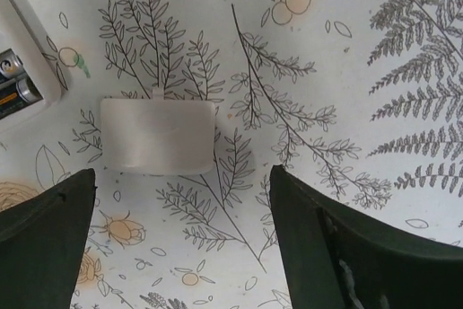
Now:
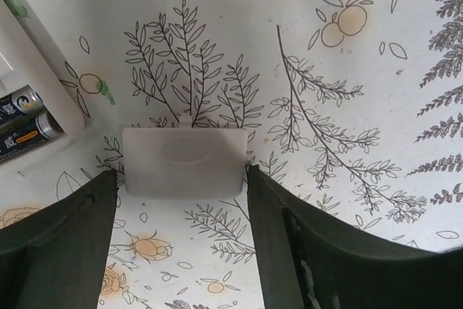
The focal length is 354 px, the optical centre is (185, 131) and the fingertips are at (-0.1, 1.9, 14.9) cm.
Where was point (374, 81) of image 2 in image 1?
[324, 58]
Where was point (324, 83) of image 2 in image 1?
[278, 60]
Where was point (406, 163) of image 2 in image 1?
[365, 142]
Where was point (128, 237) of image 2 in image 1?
[103, 218]
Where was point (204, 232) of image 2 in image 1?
[175, 213]
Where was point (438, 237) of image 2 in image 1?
[408, 226]
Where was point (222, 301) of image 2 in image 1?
[198, 295]
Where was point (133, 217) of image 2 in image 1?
[107, 196]
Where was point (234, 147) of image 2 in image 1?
[203, 121]
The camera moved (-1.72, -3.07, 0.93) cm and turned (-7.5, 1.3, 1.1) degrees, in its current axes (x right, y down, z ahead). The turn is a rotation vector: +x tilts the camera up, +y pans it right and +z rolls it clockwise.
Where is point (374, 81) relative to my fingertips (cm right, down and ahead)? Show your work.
Same point in image 1: (324, 58)
Lens distortion: small
With the camera's turn undone = (324, 58) rotated by (7.5, -1.3, -1.1) degrees = (318, 6)
Shift in y = 6 - 81 = -75 px
Pixels from centre = 6 - 131 = -125 px
Depth = (focal length * move down - pixels from centre * move ahead) / shift = (354 * (-3.07) - (-125) * 0.93) / (-75) = (-1086.78 - (-116.25)) / (-75) = -970.53 / (-75) = 12.9 cm
Right of the camera = (x - centre x) * depth / focal length = (374 - 185) * 12.9 / 354 = 6.9 cm
Down from the camera = (y - centre y) * depth / focal length = (81 - 131) * 12.9 / 354 = -1.8 cm
Offset = (right, down, depth) - fingertips = (6.9, -1.8, 12.9) - (-0.1, 1.9, 14.9) = (7.0, -3.7, -2.0) cm
Would the fingertips close on that exact spot? no
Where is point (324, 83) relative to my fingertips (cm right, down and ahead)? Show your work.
Same point in image 1: (278, 60)
Lens distortion: small
With the camera's turn undone = (278, 60) rotated by (7.5, -1.3, -1.1) degrees = (271, 9)
Shift in y = 9 - 83 = -74 px
Pixels from centre = 9 - 131 = -122 px
Depth = (focal length * move down - pixels from centre * move ahead) / shift = (354 * (-3.07) - (-122) * 0.93) / (-74) = (-1086.78 - (-113.46)) / (-74) = -973.32 / (-74) = 13.2 cm
Right of the camera = (x - centre x) * depth / focal length = (324 - 185) * 13.2 / 354 = 5.2 cm
Down from the camera = (y - centre y) * depth / focal length = (83 - 131) * 13.2 / 354 = -1.8 cm
Offset = (right, down, depth) - fingertips = (5.2, -1.8, 13.2) - (-0.1, 1.9, 14.9) = (5.3, -3.7, -1.7) cm
Would the fingertips close on that exact spot? no
